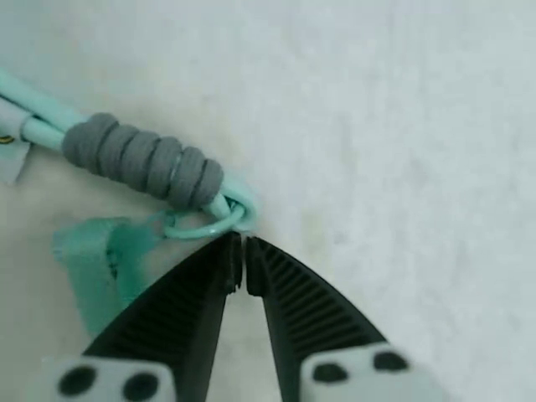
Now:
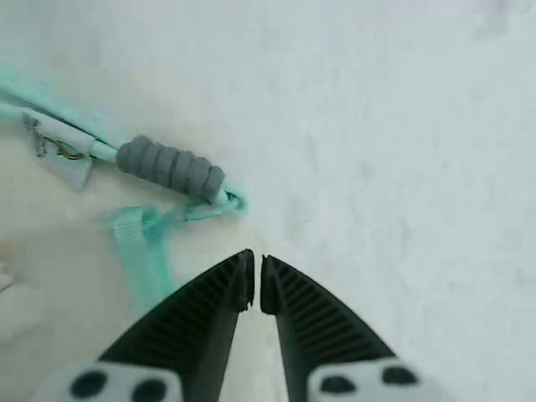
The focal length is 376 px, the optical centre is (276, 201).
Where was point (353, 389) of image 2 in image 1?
on the gripper
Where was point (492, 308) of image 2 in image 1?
out of view
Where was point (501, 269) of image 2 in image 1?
out of view
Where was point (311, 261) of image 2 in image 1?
hidden
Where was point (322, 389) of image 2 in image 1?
on the gripper
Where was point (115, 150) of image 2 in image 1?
[61, 133]
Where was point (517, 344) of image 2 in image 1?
out of view
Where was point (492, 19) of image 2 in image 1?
out of view
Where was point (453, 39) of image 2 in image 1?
out of view
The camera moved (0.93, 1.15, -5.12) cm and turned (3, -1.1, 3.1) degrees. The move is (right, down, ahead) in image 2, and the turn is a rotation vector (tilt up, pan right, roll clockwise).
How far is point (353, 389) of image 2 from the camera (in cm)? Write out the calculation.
In image 1: it moves with the camera, so can't triangulate
Estimated depth ≈ 7.2 cm
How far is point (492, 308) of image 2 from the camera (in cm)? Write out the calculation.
In image 1: out of view, so can't triangulate
Estimated depth ≈ 17.5 cm
